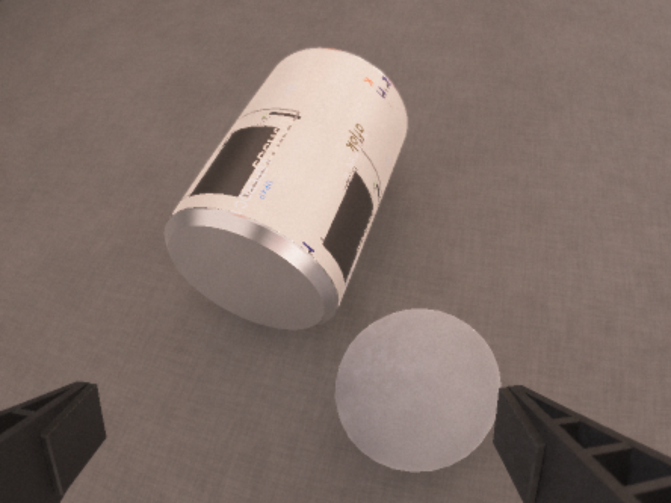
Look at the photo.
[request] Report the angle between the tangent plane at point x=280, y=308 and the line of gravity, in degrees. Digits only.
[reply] 0
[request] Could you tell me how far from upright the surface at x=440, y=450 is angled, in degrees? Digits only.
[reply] 22
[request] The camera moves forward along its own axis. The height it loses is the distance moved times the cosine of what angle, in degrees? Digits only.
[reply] 37
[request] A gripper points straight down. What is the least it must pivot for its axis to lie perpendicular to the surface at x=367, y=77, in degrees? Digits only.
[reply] 36
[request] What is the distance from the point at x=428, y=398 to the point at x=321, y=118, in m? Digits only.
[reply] 0.113
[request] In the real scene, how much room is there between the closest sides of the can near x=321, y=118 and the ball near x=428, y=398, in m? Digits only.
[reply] 0.016
